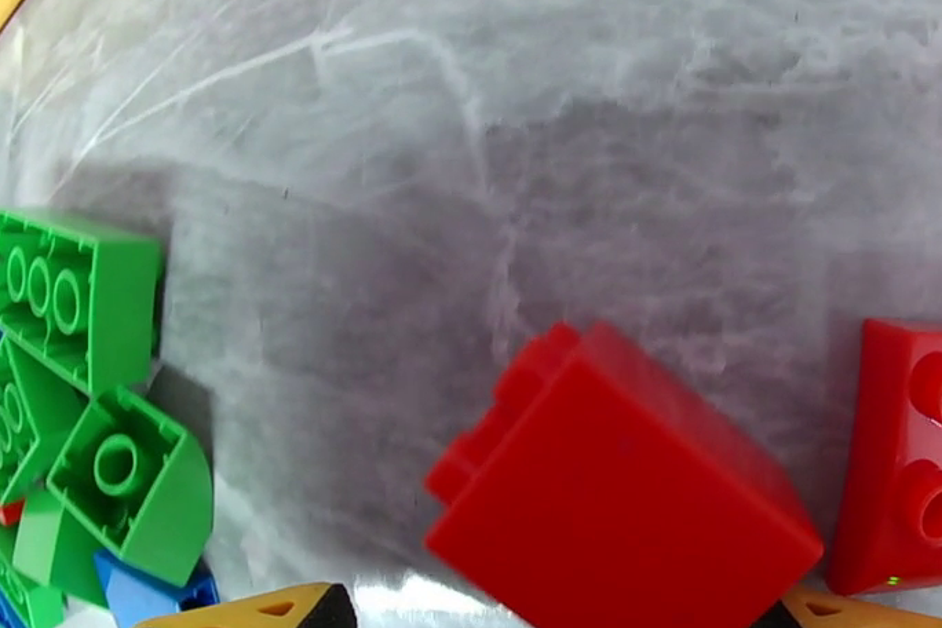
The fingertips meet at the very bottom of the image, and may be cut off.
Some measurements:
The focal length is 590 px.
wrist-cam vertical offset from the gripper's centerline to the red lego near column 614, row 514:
Up 0.04 m.
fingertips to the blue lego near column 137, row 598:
Left 0.11 m / down 0.03 m / forward 0.01 m.
